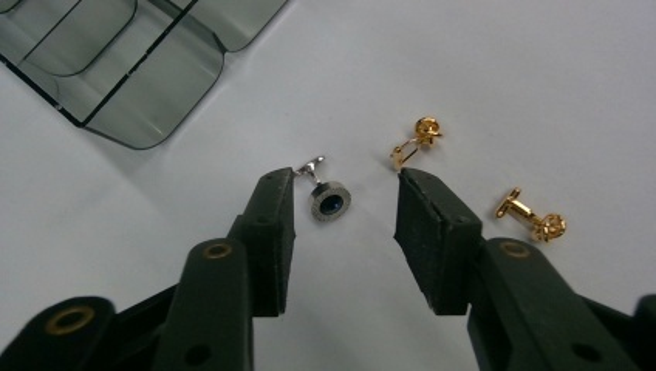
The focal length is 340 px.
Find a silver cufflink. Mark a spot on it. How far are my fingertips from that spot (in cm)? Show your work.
Where the fingertips would meet: at (353, 204), depth ≈ 11.2 cm
Silver cufflink: at (328, 197), depth ≈ 14.6 cm
Forward = object depth - fingertip depth = 14.6 - 11.2 = 3.4 cm
Right of the fingertips ≈ -0.8 cm
Down from the fingertips ≈ -0.1 cm
Distance = sqrt(forward^2 + right^2 + down^2) = sqrt(3.4^2 + (-0.8)^2 + (-0.1)^2) = 3.5 cm
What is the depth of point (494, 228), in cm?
14.5
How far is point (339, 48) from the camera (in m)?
0.166
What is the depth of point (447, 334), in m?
0.138
